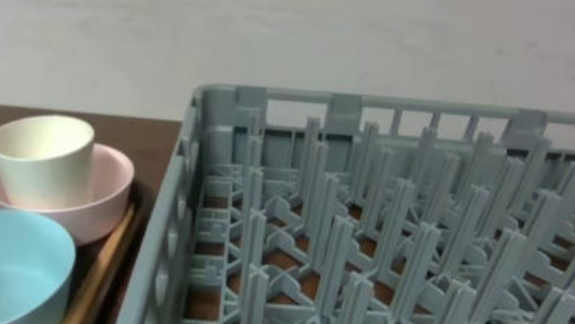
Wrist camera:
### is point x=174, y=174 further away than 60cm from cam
Nope

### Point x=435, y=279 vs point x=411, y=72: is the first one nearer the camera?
Yep

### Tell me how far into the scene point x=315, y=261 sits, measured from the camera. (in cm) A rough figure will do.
36cm

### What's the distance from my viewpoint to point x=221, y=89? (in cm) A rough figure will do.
43cm

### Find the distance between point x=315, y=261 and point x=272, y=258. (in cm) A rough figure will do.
4cm

